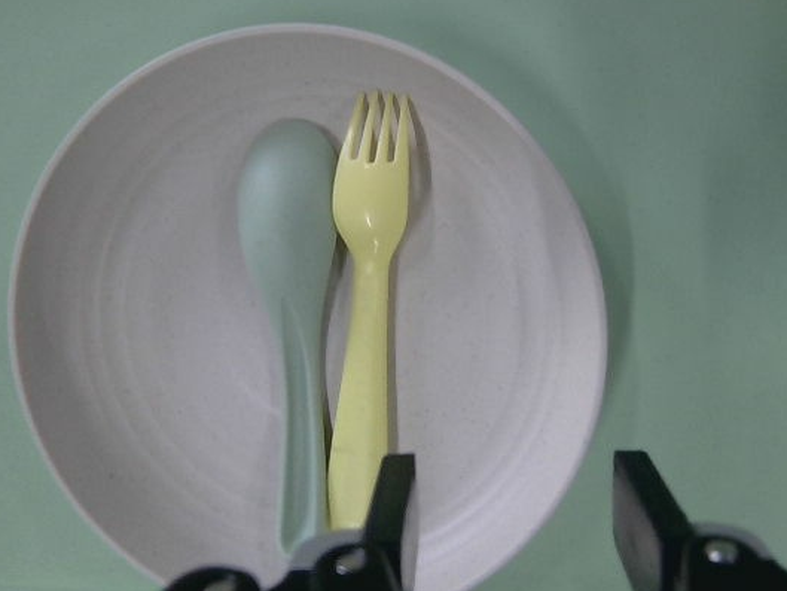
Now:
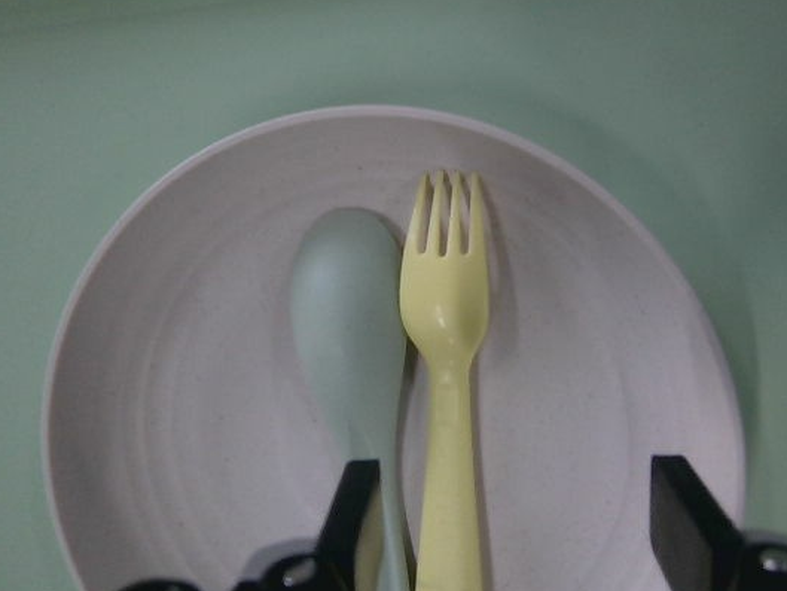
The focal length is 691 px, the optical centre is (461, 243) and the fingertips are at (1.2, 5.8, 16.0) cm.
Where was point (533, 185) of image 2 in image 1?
[454, 108]
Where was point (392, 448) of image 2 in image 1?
[318, 330]
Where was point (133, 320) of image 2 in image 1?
[96, 204]
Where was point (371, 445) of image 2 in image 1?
[300, 328]
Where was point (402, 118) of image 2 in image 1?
[345, 38]
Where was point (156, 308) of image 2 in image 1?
[118, 195]
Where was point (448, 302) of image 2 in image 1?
[375, 206]
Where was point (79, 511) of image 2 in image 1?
[38, 371]
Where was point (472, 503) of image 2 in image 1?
[384, 381]
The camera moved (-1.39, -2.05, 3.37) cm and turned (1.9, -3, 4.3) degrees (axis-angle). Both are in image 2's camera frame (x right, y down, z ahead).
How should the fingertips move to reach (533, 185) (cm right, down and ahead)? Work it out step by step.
In image 1: (454, 108)
Lens distortion: small
Without the rotation = (454, 108) rotated by (-1.9, 3, -4.3) degrees = (481, 131)
Parallax in y = 131 − 185 = -54 px
Pixels from centre = 131 − 243 = -112 px
Depth = (focal length × move down − pixels from centre × move ahead) ÷ parallax = (691 × (-2.05) − (-112) × 3.37) ÷ (-54) = (-1416.55 − (-377.44)) ÷ (-54) = -1039.11 ÷ (-54) = 19.2 cm
Right of the camera = (x − centre x) × depth ÷ focal length = (533 − 461) × 19.2 ÷ 691 = 2.0 cm
Down from the camera = (y − centre y) × depth ÷ focal length = (185 − 243) × 19.2 ÷ 691 = -1.6 cm
Offset = (right, down, depth) − fingertips = (2.0, -1.6, 19.2) − (1.2, 5.8, 16.0) = (0.8, -7.4, 3.2) cm
Between the fingers? no
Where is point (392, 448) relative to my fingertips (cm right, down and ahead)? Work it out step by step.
In image 1: (318, 330)
Lens distortion: small
Without the rotation = (318, 330) rotated by (-1.9, 3, -4.3) degrees = (362, 362)
Parallax in y = 362 − 448 = -86 px
Pixels from centre = 362 − 243 = 119 px
Depth = (focal length × move down − pixels from centre × move ahead) ÷ parallax = (691 × (-2.05) − 119 × 3.37) ÷ (-86) = (-1416.55 − 401.03) ÷ (-86) = -1817.58 ÷ (-86) = 21.1 cm
Right of the camera = (x − centre x) × depth ÷ focal length = (392 − 461) × 21.1 ÷ 691 = -2.1 cm
Down from the camera = (y − centre y) × depth ÷ focal length = (448 − 243) × 21.1 ÷ 691 = 6.3 cm
Offset = (right, down, depth) − fingertips = (-2.1, 6.3, 21.1) − (1.2, 5.8, 16.0) = (-3.3, 0.5, 5.1) cm
Between the fingers? no
